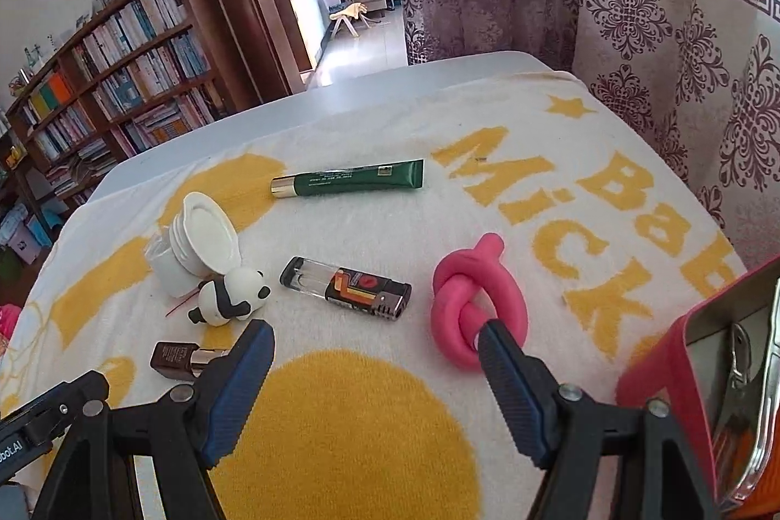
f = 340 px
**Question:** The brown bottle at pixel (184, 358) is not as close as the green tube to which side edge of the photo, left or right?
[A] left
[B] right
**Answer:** [B] right

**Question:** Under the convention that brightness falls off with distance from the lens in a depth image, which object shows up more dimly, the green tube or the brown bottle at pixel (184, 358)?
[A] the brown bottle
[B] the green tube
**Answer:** [B] the green tube

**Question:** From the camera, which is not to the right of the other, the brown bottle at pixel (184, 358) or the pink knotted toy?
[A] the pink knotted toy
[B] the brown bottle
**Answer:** [B] the brown bottle

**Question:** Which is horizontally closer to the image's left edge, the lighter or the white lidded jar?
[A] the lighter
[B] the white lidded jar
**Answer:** [B] the white lidded jar

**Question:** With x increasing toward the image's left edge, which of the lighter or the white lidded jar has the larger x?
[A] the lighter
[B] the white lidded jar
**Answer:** [B] the white lidded jar

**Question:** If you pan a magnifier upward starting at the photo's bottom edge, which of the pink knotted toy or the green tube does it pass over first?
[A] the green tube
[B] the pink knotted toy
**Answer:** [B] the pink knotted toy

